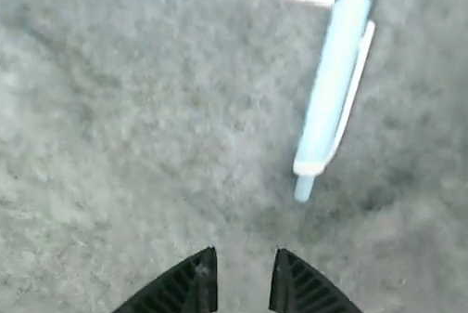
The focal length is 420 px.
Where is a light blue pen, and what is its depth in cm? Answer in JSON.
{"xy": [351, 30], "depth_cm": 13.3}
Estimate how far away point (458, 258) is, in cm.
16.3
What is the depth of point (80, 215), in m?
0.151
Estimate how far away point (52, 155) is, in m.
0.143
